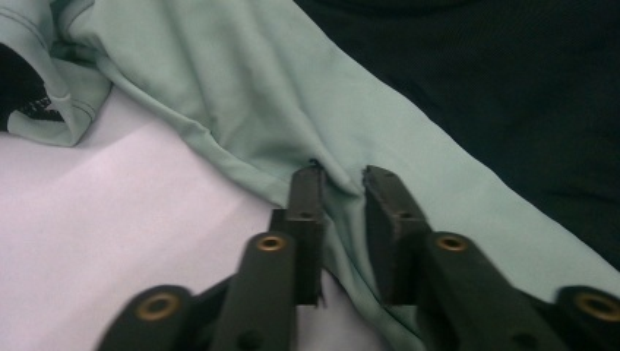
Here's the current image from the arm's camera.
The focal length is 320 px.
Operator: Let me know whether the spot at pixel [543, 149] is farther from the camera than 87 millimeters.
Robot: Yes
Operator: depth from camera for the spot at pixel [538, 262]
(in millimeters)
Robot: 90 millimeters
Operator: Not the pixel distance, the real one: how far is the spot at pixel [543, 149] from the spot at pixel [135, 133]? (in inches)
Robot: 6.3 inches
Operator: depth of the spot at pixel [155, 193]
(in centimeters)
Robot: 11.5 centimeters
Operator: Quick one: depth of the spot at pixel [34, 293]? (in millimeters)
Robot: 97 millimeters
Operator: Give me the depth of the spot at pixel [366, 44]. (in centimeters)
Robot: 14.6 centimeters
